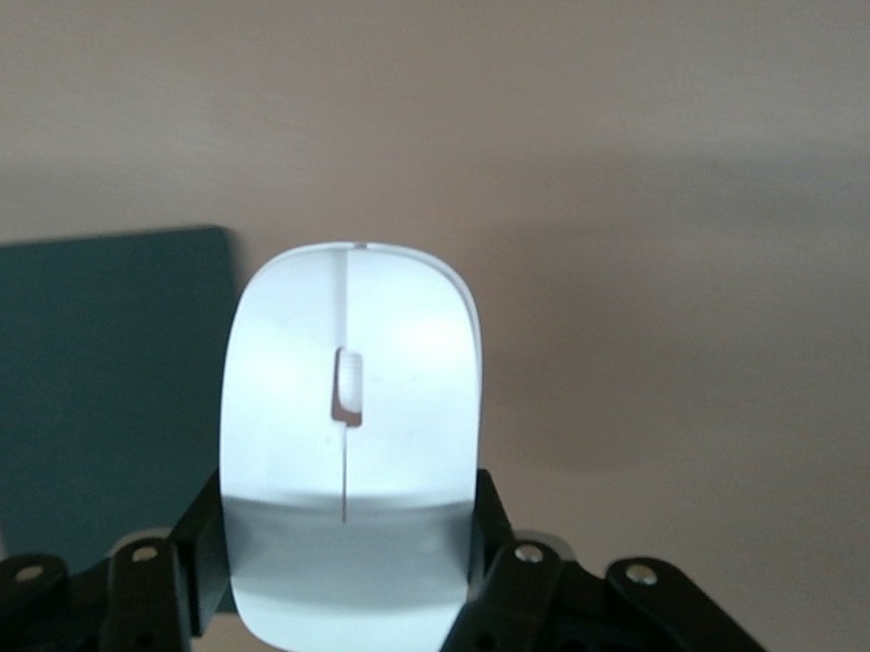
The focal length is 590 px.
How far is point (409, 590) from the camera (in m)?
0.13
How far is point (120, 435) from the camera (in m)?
0.30
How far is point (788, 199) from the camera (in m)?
0.25
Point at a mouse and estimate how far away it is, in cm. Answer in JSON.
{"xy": [347, 455], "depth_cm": 12.3}
